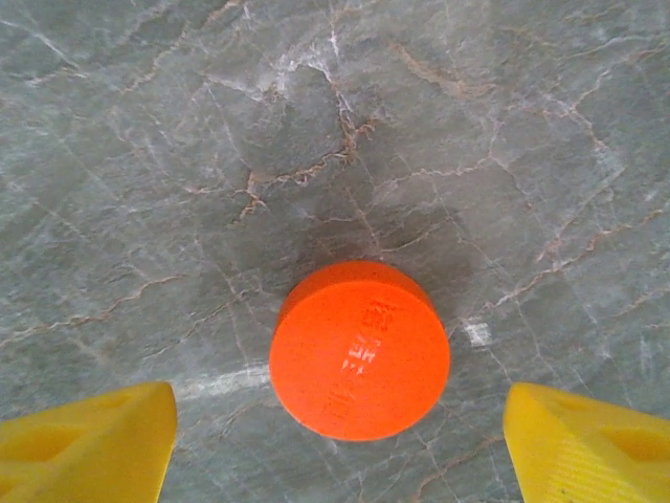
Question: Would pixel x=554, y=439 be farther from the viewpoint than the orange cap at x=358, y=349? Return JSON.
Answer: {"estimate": false}

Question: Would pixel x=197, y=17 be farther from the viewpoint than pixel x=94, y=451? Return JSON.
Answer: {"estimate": true}

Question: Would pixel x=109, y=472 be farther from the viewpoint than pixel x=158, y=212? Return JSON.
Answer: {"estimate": false}

